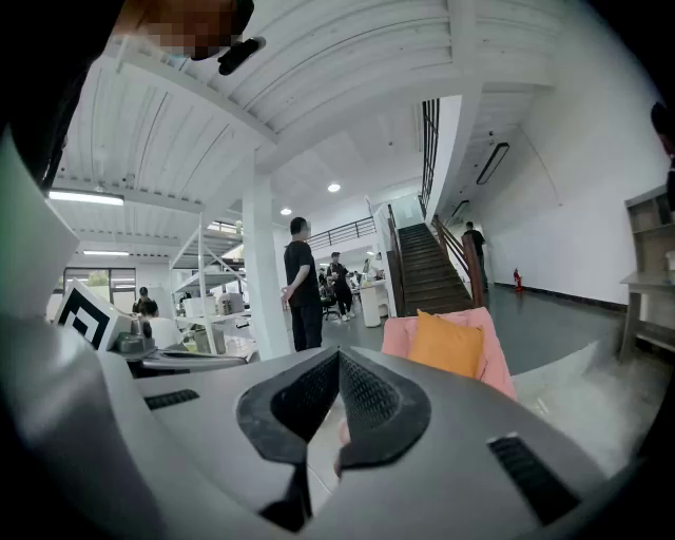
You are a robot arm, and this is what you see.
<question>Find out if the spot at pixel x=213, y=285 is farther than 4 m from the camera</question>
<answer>No</answer>
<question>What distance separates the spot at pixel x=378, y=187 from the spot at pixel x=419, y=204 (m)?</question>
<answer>About 1.94 m</answer>
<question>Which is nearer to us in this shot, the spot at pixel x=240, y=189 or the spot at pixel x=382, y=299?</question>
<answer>The spot at pixel x=240, y=189</answer>
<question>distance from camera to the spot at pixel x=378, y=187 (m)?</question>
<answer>About 6.55 m</answer>
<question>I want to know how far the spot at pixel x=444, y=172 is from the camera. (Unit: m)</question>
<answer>About 2.24 m</answer>
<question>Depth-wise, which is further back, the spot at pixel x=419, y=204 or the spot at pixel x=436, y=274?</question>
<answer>The spot at pixel x=419, y=204</answer>
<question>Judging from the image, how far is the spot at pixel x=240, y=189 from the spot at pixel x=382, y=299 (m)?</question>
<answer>About 3.06 m</answer>
